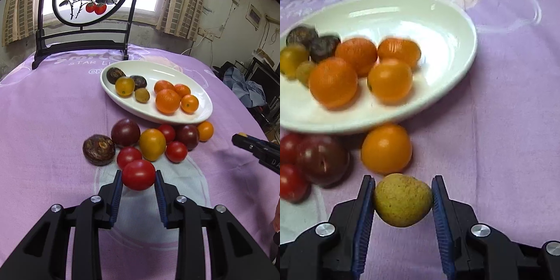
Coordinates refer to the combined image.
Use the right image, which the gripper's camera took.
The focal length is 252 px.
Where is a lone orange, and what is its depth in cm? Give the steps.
Pixel: (387, 148)
Endpoints: (360, 154), (412, 144)
Apparent size = √((412 - 360)² + (154 - 144)²) = 53 px
True size ≈ 3.8 cm
Depth = focal length · true size / apparent size = 252 · 3.8 / 53 = 18.1 cm
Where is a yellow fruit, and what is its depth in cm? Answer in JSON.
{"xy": [401, 199], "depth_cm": 10.7}
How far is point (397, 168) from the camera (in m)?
0.18
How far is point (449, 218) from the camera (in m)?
0.09
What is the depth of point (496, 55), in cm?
25.4
